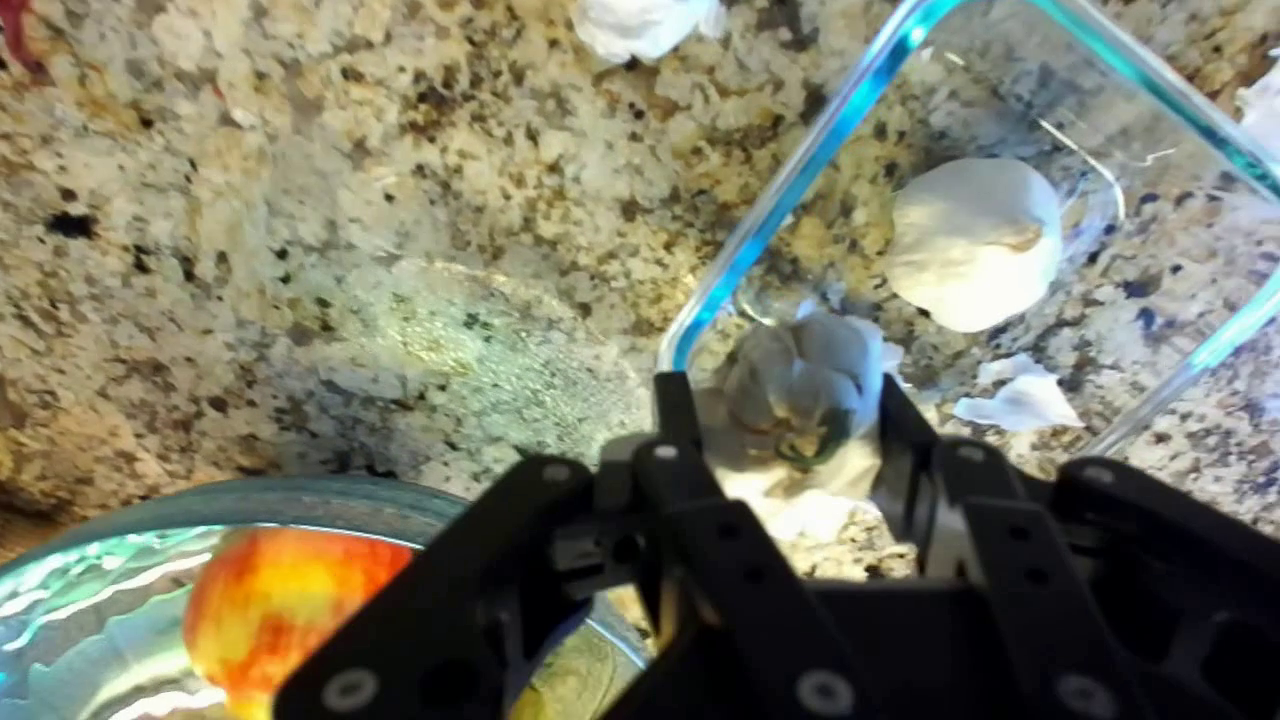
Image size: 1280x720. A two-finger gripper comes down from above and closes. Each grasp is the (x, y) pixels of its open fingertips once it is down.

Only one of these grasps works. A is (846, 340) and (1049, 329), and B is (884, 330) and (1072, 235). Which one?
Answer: B

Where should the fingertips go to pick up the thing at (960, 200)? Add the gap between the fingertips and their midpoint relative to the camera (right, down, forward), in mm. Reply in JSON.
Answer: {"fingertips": [[884, 319], [1065, 149]], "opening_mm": 81, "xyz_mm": [116, -44, 263]}

